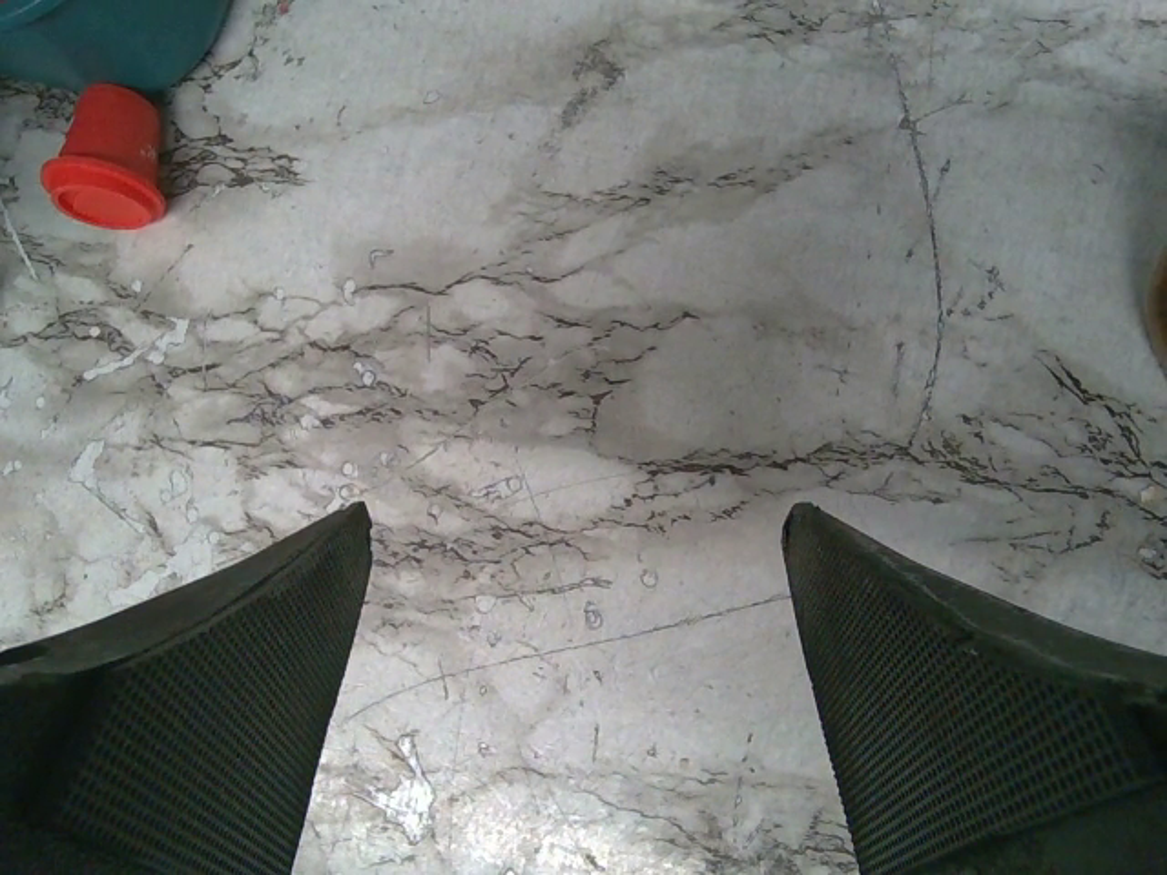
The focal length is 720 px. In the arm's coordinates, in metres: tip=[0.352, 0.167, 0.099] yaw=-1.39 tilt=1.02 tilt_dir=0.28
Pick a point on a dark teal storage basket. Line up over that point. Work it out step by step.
Dark teal storage basket: pixel (70, 44)
Where the gripper would land: (614, 532)
Error right in the image ~ -0.168 m
Error up in the image ~ 0.155 m
Image right, in the arm's axes = (cos(yaw), sin(yaw)) = (cos(-1.39), sin(-1.39)) = (0.180, -0.984)
Image up, in the arm's axes = (-sin(yaw), cos(yaw)) = (0.984, 0.180)
Move = error right * image right + error up * image up = -0.168 * (0.180, -0.984) + 0.155 * (0.984, 0.180) = (0.122, 0.193) m
New position = tip + move = (0.352, 0.167) + (0.122, 0.193) = (0.474, 0.360) m
Distance to move = sqrt(0.122**2 + 0.193**2) = 0.228 m
Lined up before the move (within 0.02 m)? 0.228 >= 0.02, so no
